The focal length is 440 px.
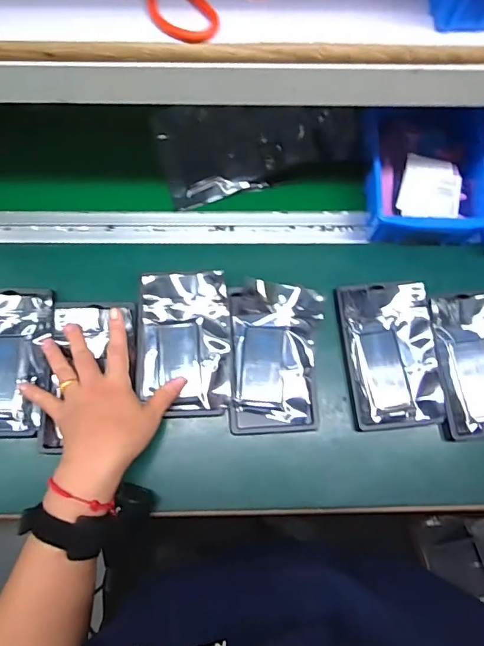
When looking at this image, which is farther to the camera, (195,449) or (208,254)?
(208,254)

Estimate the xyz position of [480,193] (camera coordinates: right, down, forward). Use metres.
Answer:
(0.269, -0.146, 0.500)

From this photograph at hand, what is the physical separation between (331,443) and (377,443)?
0.050 m

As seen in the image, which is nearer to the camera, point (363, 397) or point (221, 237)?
point (363, 397)

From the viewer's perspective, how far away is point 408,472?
47.1 cm

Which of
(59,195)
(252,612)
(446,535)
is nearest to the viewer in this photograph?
(252,612)

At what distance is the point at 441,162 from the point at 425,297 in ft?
0.550

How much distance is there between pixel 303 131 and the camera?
21.09 inches

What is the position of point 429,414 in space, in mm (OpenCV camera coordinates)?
(199, 97, 470)

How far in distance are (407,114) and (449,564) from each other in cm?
70.3

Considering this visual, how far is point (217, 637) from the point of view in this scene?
261 mm

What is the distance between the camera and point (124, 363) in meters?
0.443

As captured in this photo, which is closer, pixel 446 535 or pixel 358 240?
pixel 358 240

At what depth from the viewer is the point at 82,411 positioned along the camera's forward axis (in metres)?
0.402

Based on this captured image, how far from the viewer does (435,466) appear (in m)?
0.471

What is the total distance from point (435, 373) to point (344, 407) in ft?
0.342

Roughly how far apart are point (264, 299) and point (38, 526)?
305 millimetres

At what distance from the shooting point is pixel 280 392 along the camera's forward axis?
1.551 ft

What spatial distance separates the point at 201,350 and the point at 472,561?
615 mm

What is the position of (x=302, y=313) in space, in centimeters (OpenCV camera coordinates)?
(6.7, -1.1, 49.0)

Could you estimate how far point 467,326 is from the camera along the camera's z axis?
498 millimetres

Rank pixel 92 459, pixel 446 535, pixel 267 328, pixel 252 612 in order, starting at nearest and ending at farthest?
pixel 252 612, pixel 92 459, pixel 267 328, pixel 446 535

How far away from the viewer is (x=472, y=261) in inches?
20.95
